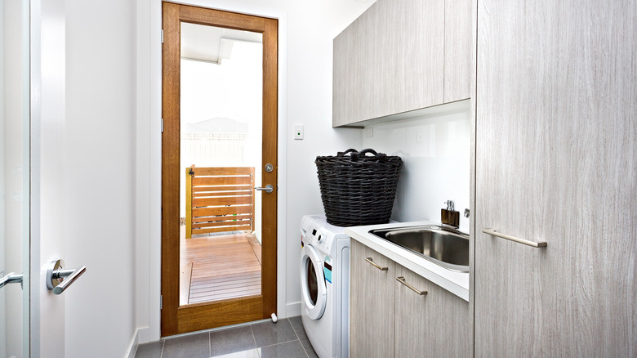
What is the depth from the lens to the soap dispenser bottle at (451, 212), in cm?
168.8
